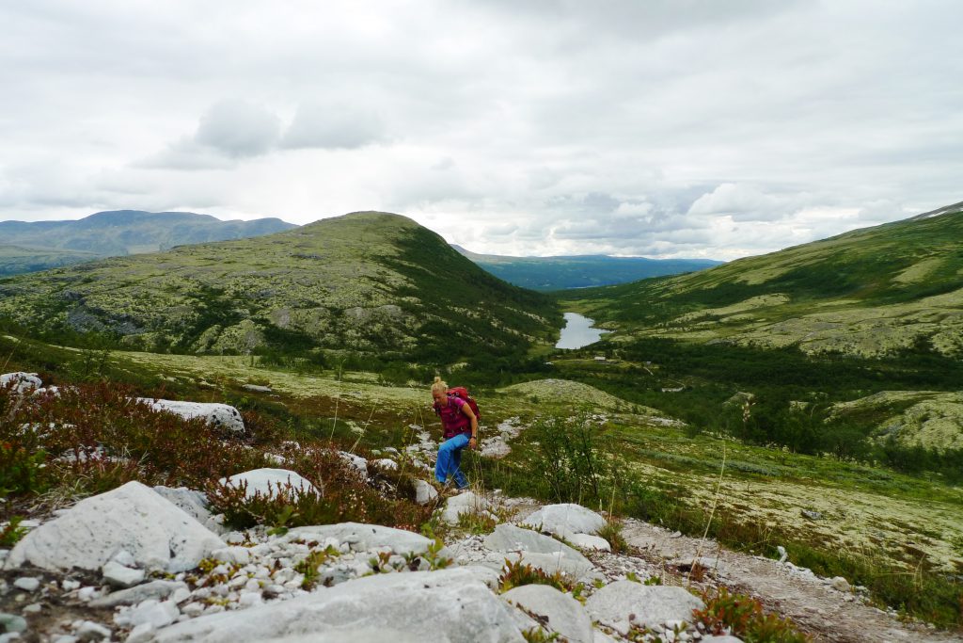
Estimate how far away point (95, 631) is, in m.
2.951
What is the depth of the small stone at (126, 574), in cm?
361.7
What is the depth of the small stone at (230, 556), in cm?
422.7
